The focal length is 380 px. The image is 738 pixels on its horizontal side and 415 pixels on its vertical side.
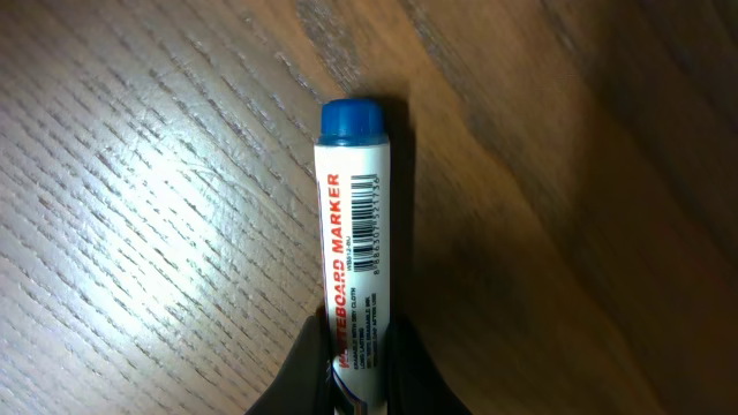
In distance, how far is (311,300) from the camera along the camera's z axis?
9.7 centimetres

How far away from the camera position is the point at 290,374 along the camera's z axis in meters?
0.064

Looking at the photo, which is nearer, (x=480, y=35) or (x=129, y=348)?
(x=480, y=35)

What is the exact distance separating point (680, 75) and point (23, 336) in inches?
6.92

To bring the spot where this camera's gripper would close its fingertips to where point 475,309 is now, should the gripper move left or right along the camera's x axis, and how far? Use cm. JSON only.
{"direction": "right", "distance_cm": 2.9}

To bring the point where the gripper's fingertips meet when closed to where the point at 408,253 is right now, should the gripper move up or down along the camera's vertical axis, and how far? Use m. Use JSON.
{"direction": "up", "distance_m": 0.023}

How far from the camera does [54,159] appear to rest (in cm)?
8.8

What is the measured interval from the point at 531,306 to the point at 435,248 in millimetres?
30

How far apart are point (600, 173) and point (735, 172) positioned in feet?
0.103

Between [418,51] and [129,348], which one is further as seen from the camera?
[129,348]

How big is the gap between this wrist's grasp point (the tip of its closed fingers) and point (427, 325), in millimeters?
17

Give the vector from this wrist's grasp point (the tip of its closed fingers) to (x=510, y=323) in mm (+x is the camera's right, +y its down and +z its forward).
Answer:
(38, -4, 2)

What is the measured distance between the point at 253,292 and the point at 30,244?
5.8 cm

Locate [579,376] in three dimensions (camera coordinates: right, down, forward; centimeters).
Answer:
(5.8, 4.7, 10.1)

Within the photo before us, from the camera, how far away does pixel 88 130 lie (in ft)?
0.284

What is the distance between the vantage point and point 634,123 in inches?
3.32

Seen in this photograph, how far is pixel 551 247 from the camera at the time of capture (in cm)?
9.2

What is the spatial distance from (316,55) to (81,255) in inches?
3.06

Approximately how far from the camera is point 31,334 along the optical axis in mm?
101

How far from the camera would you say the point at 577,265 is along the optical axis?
93 mm

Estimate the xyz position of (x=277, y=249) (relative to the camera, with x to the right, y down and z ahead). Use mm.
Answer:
(-22, 11, 93)

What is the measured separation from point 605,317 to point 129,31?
0.134 metres

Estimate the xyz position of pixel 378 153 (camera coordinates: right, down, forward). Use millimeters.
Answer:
(3, -10, 74)

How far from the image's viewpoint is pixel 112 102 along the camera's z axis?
0.085 meters
